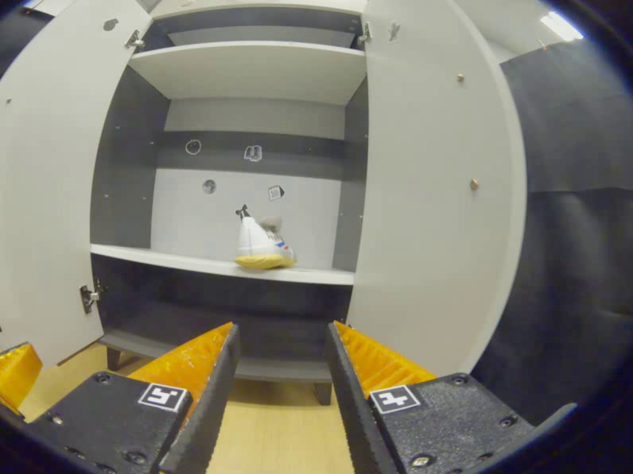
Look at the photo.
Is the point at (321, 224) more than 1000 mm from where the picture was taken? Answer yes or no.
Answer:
No.
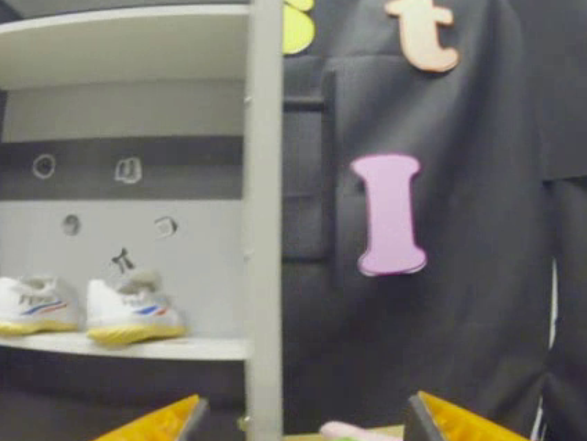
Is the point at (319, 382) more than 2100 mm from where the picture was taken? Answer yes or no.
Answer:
No.
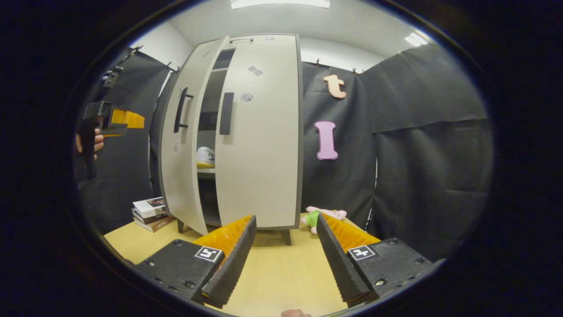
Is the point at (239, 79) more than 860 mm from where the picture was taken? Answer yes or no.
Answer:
No.
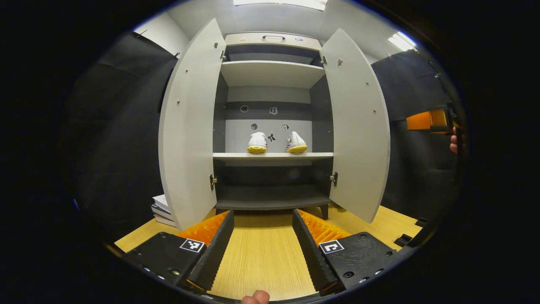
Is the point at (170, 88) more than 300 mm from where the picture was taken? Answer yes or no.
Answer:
No.
